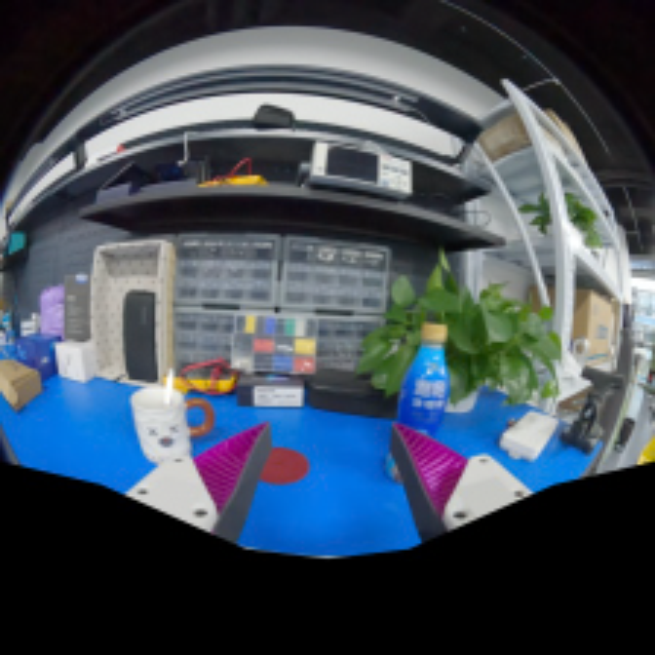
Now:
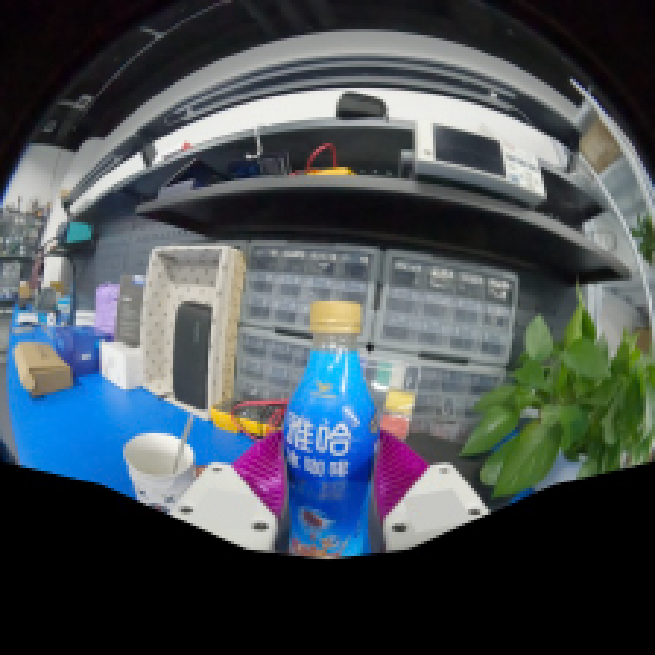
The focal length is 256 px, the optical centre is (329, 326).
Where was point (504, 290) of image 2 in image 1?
[377, 260]
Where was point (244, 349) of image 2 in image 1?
[178, 325]
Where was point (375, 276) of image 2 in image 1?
[277, 256]
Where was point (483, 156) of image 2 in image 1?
[363, 168]
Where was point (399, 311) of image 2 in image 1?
[296, 280]
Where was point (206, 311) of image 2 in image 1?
[150, 296]
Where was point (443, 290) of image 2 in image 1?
[328, 263]
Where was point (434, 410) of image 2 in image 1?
[332, 353]
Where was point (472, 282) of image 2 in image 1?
[351, 255]
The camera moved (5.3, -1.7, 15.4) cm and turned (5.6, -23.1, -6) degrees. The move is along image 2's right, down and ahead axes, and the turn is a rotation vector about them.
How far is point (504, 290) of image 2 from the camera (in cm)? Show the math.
Same point in image 1: (377, 260)
Lens distortion: too large to triangulate
Depth ≈ 40.6 cm
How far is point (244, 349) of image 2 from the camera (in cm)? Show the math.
Same point in image 1: (178, 325)
Lens distortion: too large to triangulate
Depth ≈ 53.8 cm
